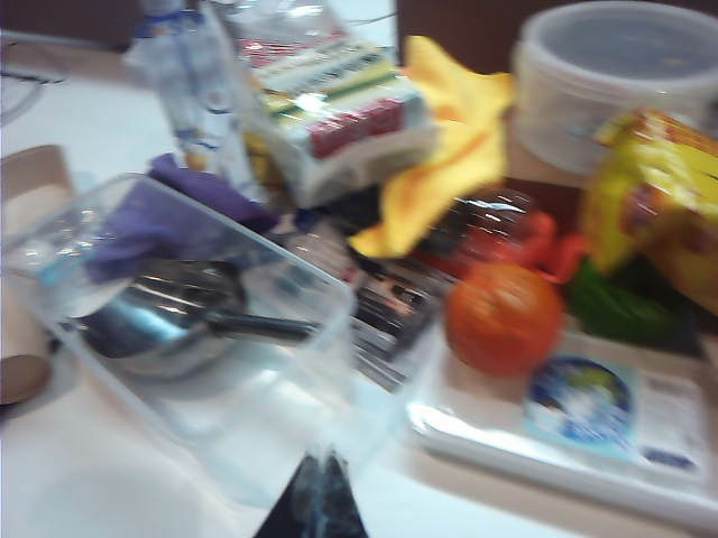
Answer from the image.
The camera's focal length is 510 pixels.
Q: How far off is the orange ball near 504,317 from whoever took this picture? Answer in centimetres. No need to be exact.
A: That's 31 centimetres.
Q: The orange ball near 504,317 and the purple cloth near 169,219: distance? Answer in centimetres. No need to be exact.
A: That's roughly 33 centimetres.
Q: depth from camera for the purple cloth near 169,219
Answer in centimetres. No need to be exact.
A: About 49 centimetres from the camera.
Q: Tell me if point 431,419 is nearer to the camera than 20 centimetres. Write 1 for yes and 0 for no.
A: 0
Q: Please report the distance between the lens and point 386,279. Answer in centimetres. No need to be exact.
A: Looks like 43 centimetres.
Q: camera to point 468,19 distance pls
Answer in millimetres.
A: Approximately 603 millimetres.
